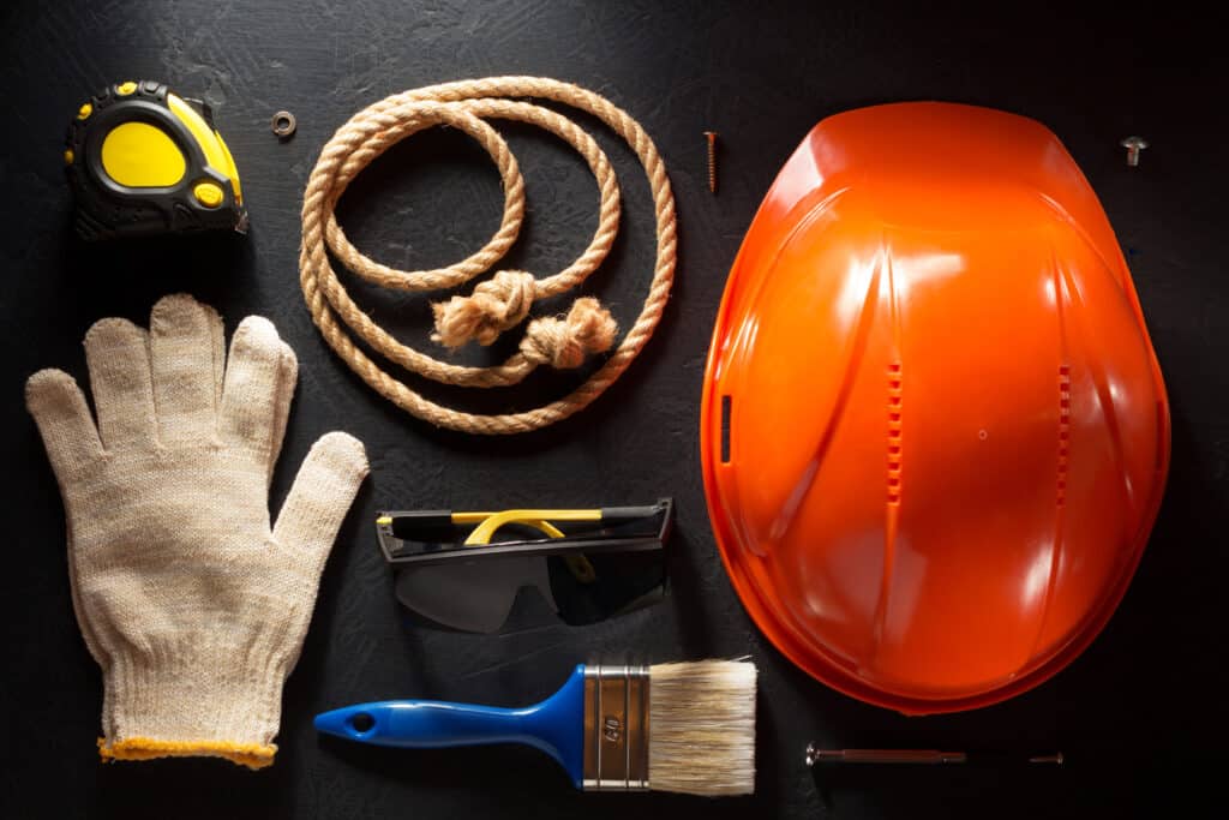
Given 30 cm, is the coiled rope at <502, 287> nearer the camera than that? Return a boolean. False
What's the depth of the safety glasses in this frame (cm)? 80.0 cm.
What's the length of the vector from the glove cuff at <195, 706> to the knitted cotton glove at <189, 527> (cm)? 8.8 cm.
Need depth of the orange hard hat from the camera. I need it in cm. 73.9 cm.
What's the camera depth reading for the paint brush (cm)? 83.0 cm.
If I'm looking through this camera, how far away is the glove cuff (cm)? 84.1 cm.
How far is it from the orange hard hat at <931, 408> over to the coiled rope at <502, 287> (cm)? 22.0 cm.
